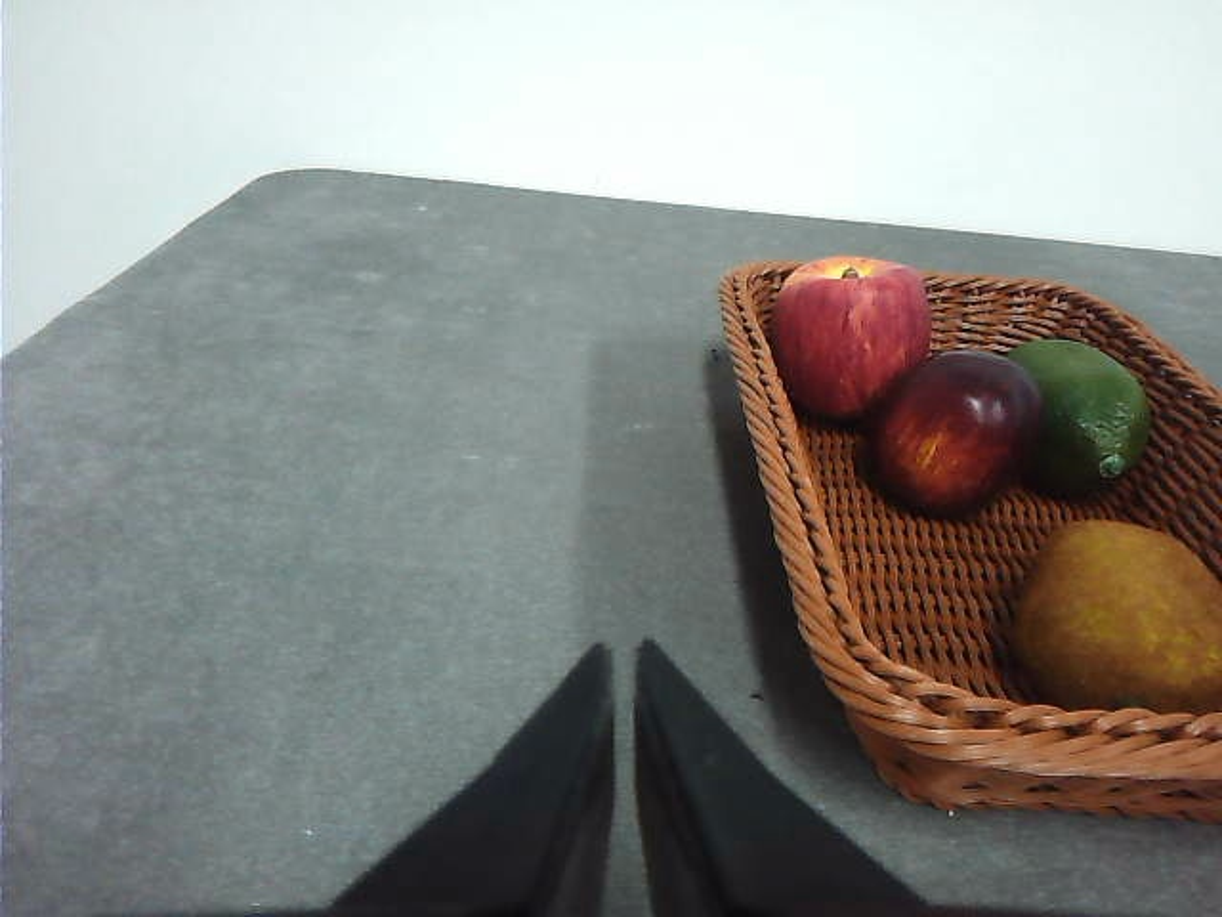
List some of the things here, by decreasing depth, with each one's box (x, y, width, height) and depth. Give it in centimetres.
- red apple: [771, 256, 161, 162]; 36.2 cm
- green avocado: [1008, 338, 143, 159]; 33.7 cm
- red apple: [867, 352, 174, 164]; 31.7 cm
- brown wicker basket: [720, 262, 502, 559]; 29.3 cm
- yellow-brown pear: [1012, 520, 210, 193]; 24.1 cm

